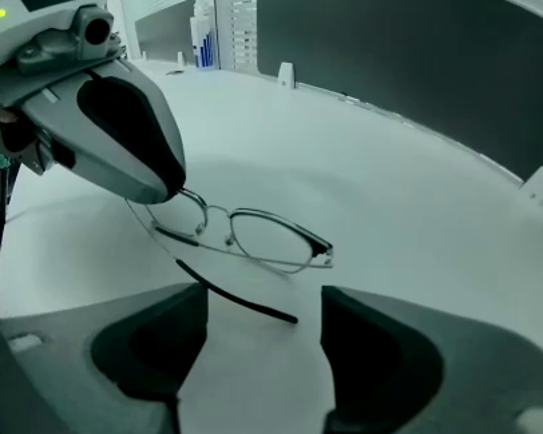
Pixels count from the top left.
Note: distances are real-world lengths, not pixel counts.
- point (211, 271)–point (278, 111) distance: 11.6 in
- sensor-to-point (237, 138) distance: 10.6 in
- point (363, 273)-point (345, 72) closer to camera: Point (363, 273)
